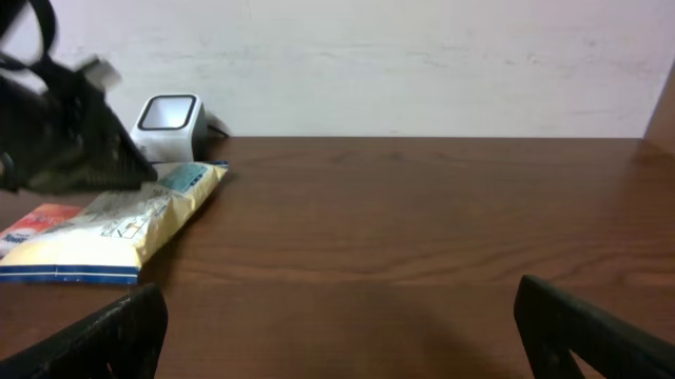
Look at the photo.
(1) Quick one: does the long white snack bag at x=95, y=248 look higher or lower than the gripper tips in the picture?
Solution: Higher
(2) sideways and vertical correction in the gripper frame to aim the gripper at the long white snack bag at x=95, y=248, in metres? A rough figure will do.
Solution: Left: 0.22 metres, down: 0.10 metres
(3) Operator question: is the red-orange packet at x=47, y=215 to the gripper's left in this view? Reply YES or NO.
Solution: YES
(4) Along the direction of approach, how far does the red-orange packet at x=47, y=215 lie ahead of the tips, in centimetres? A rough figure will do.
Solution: About 24 centimetres
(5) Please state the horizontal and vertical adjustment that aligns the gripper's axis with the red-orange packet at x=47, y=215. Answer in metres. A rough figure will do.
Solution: Left: 0.30 metres, down: 0.10 metres
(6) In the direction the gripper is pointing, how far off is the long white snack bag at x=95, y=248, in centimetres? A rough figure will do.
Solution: About 18 centimetres
